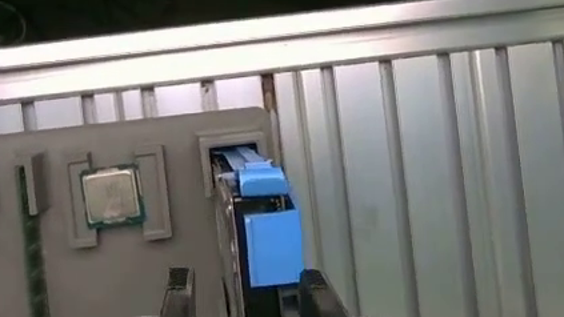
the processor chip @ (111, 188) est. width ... 3.5 cm
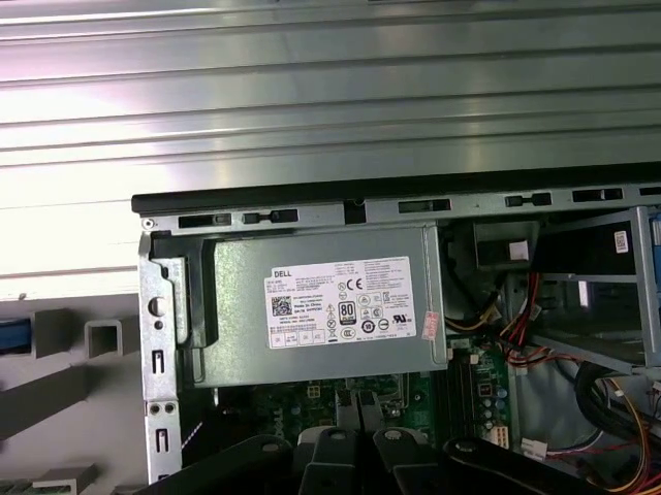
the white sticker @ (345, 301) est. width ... 4.2 cm
